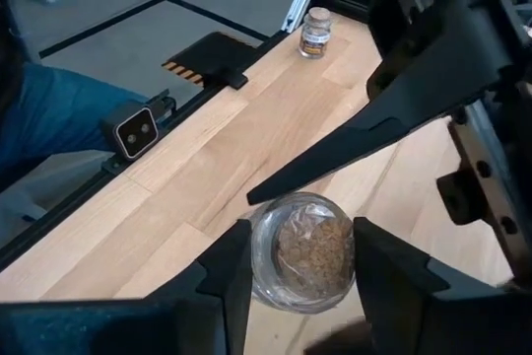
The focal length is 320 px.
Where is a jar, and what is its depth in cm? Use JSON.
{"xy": [317, 20], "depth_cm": 43.3}
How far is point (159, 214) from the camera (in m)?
0.302
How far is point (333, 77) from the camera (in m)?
0.449
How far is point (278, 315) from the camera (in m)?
0.255
